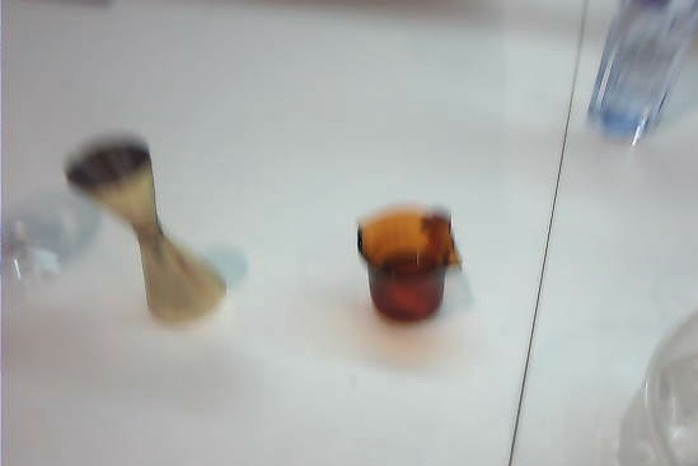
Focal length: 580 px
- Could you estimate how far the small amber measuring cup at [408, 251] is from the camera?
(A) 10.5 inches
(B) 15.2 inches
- B
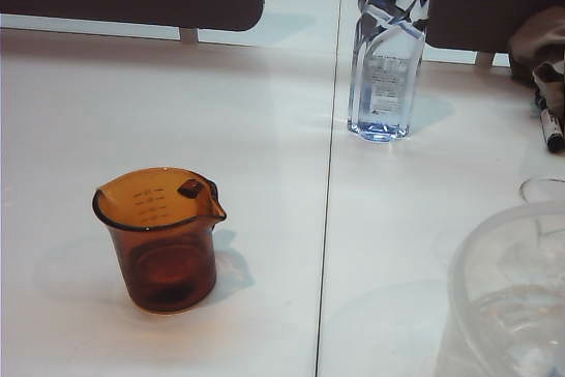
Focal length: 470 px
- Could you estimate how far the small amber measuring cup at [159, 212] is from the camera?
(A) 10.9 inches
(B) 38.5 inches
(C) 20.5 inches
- A
